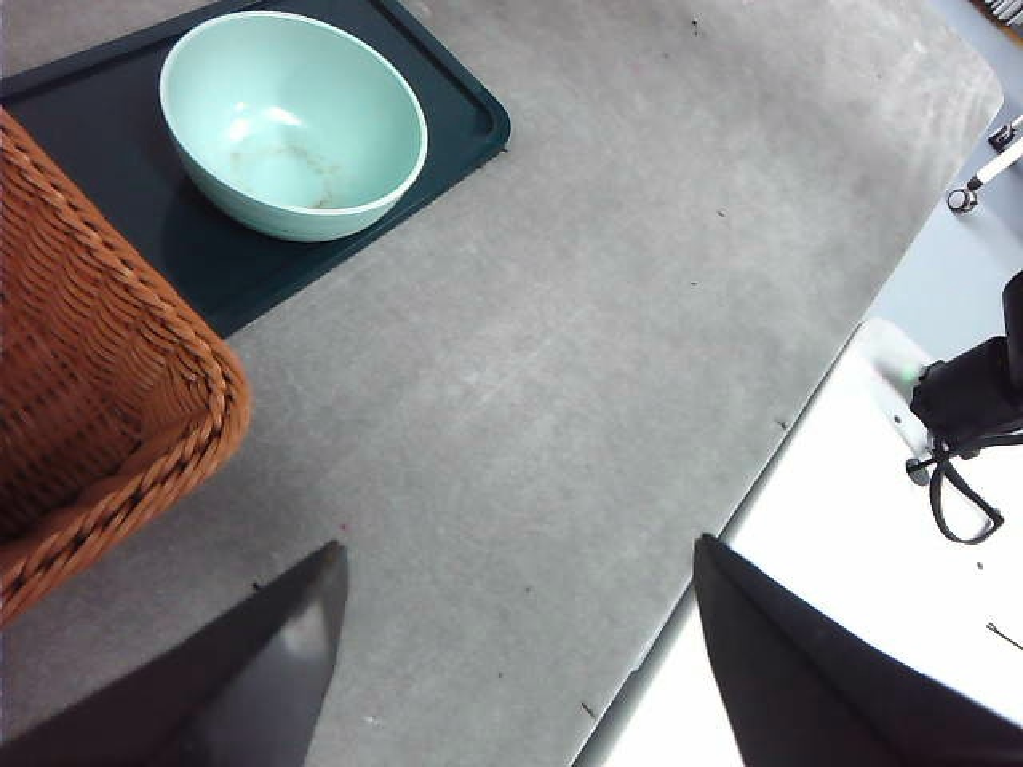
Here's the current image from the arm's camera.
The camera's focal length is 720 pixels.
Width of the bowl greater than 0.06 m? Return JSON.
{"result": true}
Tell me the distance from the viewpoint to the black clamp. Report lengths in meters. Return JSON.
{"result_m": 0.469}
